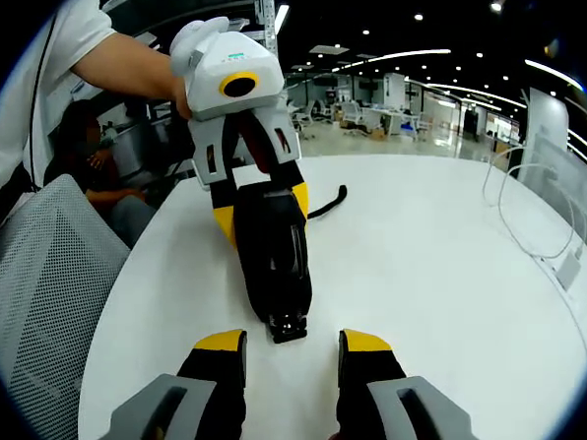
### Who is nearer to the camera, point (x=334, y=360) or point (x=435, y=127)?
Point (x=334, y=360)

### Out of point (x=222, y=83) and point (x=314, y=75), which one is the farther away?
Point (x=314, y=75)

### What is the distance between the camera and point (x=406, y=262)? Measure in mm. Roughly is fine. Don't use digits.
One hundred eighty-five millimetres

### Find the depth of point (x=186, y=389). Measure in mm. Roughly is fine. Don't use digits.
Forty-five millimetres

### distance camera point (x=205, y=73)
Measure in mm. Roughly is fine. Don't use digits.
Ninety-six millimetres

